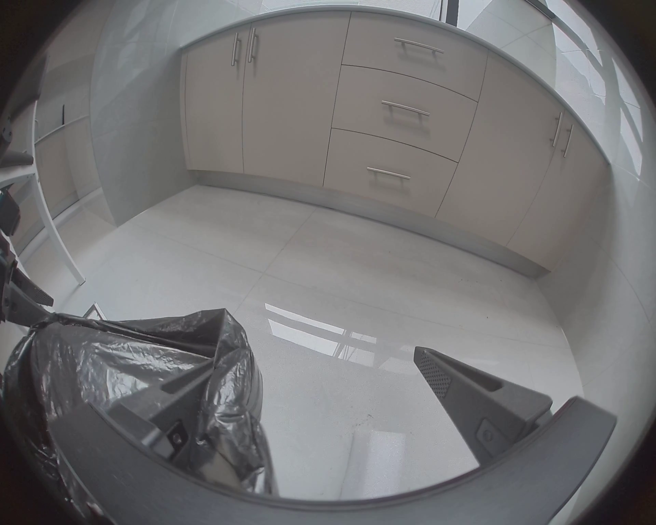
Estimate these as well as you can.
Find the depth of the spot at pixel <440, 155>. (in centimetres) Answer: 46.7 cm
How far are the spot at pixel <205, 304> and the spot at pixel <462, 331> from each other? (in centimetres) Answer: 61.7 cm
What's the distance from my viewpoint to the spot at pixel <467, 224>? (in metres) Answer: 0.574 m
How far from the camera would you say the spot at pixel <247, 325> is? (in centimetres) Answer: 31.9 cm
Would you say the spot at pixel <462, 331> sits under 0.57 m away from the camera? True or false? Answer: true
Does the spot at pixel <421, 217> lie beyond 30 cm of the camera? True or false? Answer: true
